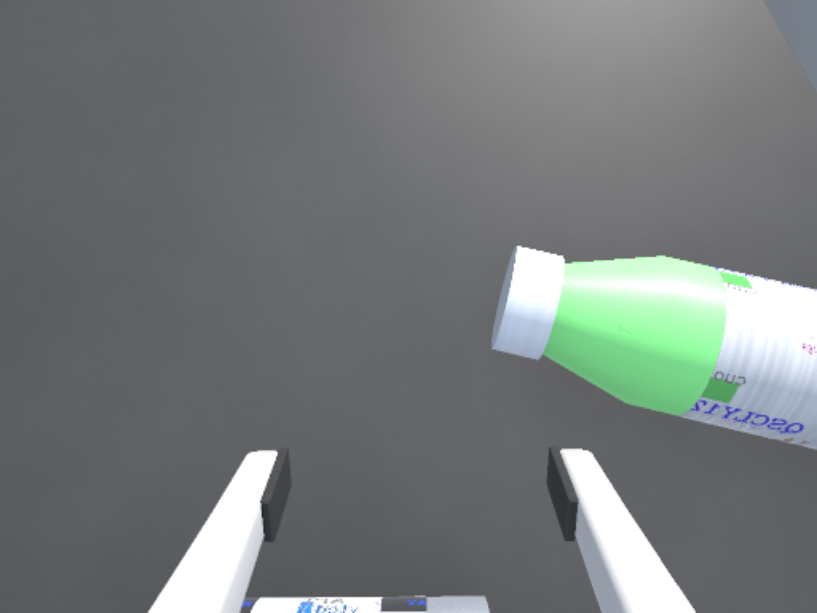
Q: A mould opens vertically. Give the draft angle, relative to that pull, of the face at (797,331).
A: ~83 deg
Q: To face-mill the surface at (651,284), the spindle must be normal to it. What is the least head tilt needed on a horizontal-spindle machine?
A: ~62 deg
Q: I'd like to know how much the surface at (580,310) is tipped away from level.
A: ~20 deg
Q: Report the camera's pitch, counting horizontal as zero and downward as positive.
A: ~76 deg
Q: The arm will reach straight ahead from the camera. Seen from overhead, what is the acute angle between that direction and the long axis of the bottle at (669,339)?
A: ~73 deg
